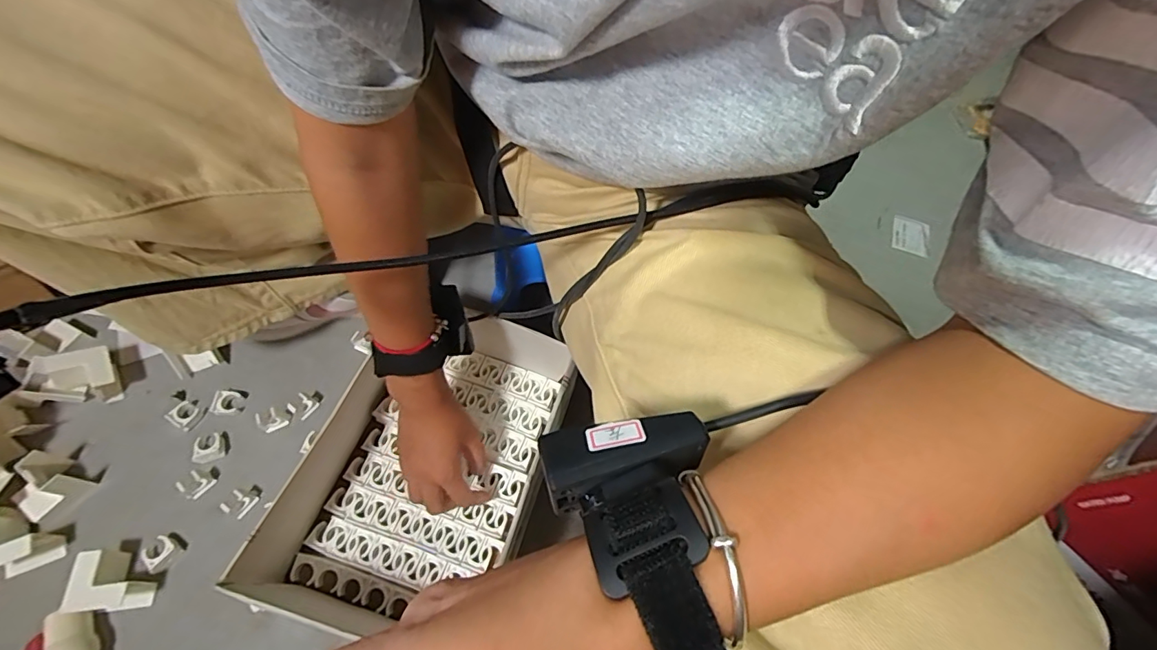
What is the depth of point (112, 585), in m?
0.455
